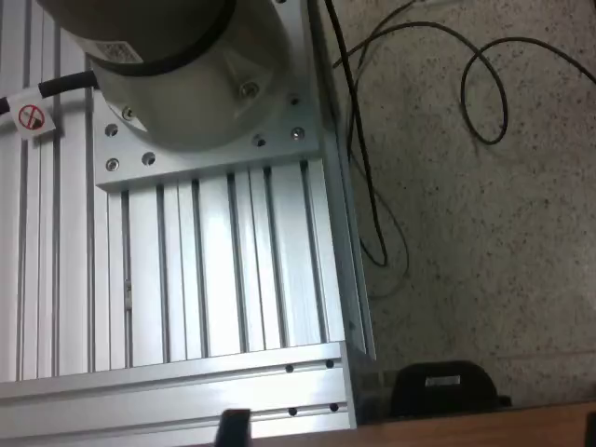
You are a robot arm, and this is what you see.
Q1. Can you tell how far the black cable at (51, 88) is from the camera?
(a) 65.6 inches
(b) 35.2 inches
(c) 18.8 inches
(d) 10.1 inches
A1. (c) 18.8 inches

